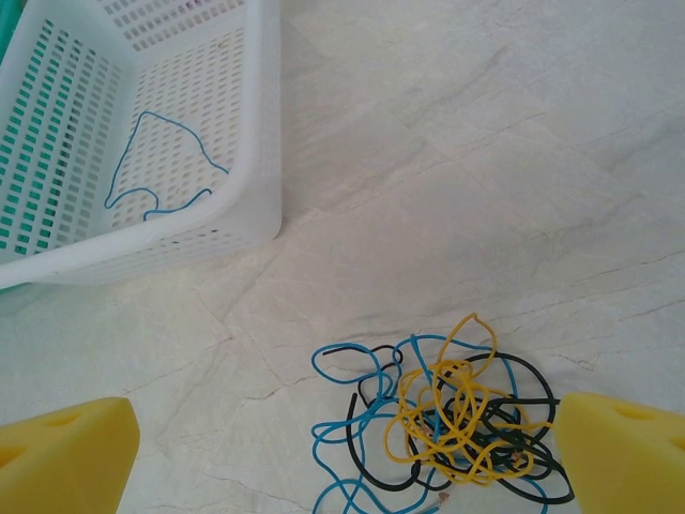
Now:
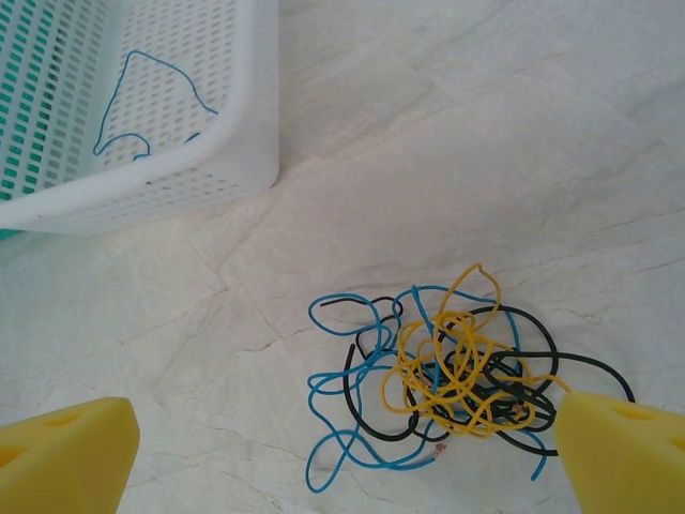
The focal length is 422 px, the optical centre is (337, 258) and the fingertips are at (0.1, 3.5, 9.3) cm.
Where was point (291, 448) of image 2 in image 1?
[296, 498]
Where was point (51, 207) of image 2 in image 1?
[67, 264]
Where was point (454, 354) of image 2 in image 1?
[453, 402]
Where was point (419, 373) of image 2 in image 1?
[419, 420]
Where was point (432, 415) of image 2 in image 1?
[434, 463]
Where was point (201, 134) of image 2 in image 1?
[211, 192]
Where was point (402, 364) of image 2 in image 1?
[404, 412]
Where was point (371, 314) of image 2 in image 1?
[372, 362]
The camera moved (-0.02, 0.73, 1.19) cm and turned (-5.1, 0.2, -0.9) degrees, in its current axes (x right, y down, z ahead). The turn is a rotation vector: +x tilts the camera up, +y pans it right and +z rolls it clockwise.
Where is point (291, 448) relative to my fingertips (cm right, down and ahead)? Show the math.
Match in image 1: (296, 498)
Lens distortion: small
Without the rotation = (296, 498) rotated by (5.1, -0.2, 0.9) degrees = (293, 450)
Shift in x = 293 − 291 = 2 px, too small to triangulate
Depth ≈ 24.6 cm
Right of the camera = (x − centre x) × depth ÷ focal length = (291 − 337) × 24.6 ÷ 422 = -2.7 cm
Down from the camera = (y − centre y) × depth ÷ focal length = (448 − 258) × 24.6 ÷ 422 = 11.1 cm
Offset = (right, down, depth) − fingertips = (-2.7, 11.1, 24.6) − (0.1, 3.5, 9.3) = (-2.8, 7.6, 15.3) cm
Between the fingers? no
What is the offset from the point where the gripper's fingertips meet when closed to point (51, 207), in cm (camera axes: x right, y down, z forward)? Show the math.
Match in image 1: (67, 264)
Lens distortion: small, but the parallax is too slight for a reliable depth
Depth ≈ 22.8 cm
Right of the camera ≈ -15.6 cm
Down from the camera ≈ -2.8 cm
Offset = (right, down, depth) − fingertips = (-15.6, -2.8, 22.8) − (0.1, 3.5, 9.3) = (-15.7, -6.3, 13.5) cm
Between the fingers? no
